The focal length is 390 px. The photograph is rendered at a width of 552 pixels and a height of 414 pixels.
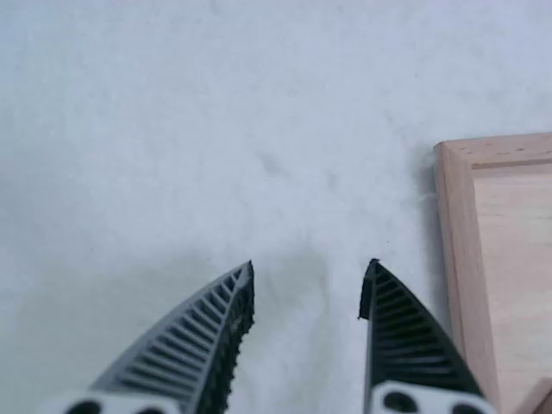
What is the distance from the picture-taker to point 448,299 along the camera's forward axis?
14.3cm

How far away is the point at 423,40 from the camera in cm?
15.7

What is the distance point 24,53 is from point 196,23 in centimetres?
7.4

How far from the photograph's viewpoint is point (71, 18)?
0.542 ft

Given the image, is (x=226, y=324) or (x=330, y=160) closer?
(x=226, y=324)

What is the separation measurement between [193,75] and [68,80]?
5.2 centimetres

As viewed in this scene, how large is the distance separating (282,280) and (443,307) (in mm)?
60

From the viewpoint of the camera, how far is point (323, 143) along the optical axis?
0.153 metres

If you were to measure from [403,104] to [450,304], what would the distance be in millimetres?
78

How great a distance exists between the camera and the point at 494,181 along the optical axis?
0.148 m

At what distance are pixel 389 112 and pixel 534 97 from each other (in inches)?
2.21

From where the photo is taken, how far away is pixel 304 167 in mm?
152

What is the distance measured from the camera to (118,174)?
0.155 metres

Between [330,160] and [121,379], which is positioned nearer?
[121,379]

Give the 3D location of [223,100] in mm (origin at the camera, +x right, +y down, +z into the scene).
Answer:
(-21, -44, 157)

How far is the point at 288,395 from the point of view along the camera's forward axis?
5.56 inches

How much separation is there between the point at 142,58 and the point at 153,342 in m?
0.121

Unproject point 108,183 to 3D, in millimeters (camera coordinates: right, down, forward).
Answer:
(-66, -10, 155)

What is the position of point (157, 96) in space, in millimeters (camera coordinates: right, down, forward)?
(-48, -46, 159)

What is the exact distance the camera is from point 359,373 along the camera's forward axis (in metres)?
0.141

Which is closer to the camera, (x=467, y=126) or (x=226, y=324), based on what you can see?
(x=226, y=324)
